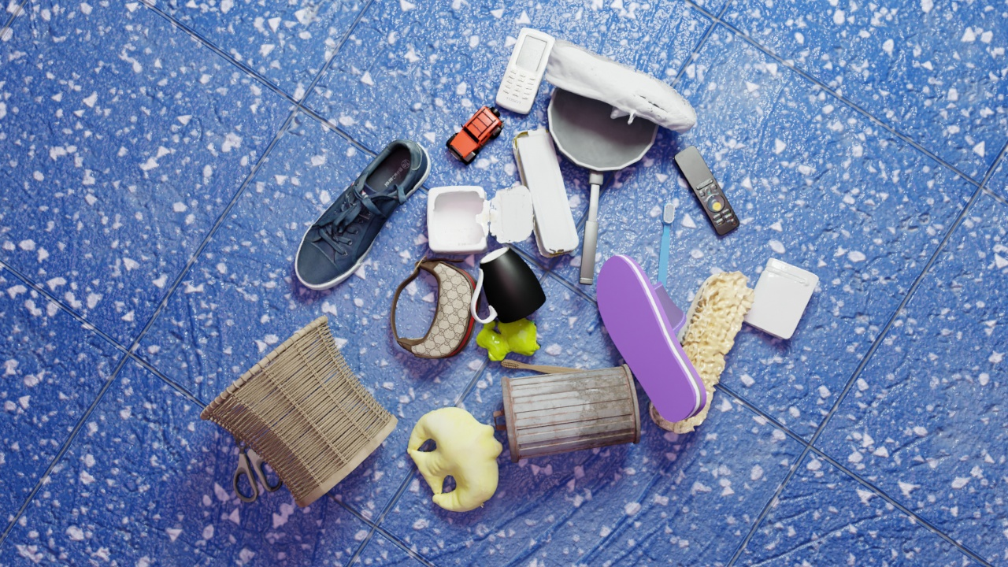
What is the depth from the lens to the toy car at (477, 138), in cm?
117.0
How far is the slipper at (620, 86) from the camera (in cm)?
110.7
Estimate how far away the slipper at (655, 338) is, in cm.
110.3
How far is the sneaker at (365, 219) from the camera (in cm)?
113.5
